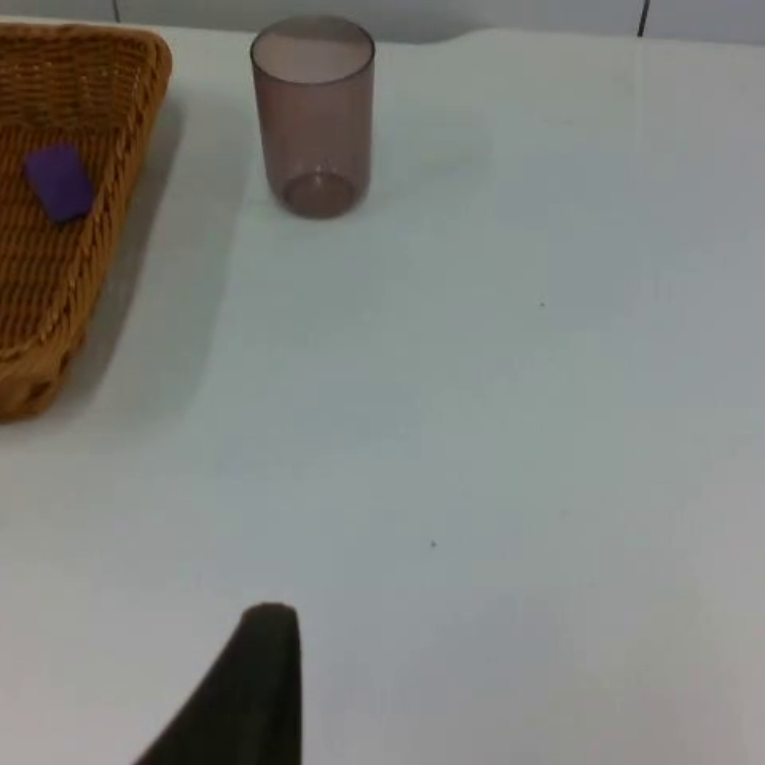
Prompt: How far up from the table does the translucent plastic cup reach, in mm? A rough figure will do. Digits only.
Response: 99

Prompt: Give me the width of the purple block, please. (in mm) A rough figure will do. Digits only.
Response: 31

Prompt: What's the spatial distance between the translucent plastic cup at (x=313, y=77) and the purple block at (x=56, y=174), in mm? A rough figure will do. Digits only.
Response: 162

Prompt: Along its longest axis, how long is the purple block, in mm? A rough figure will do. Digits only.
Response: 45

